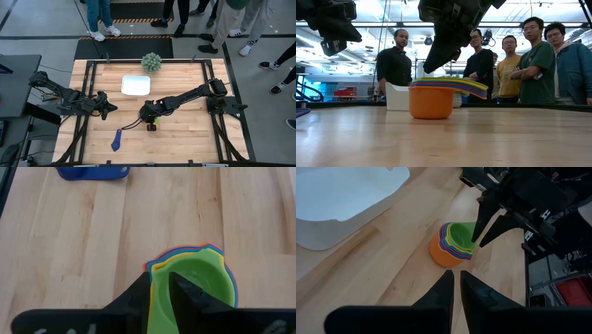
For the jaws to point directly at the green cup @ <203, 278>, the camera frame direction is down.
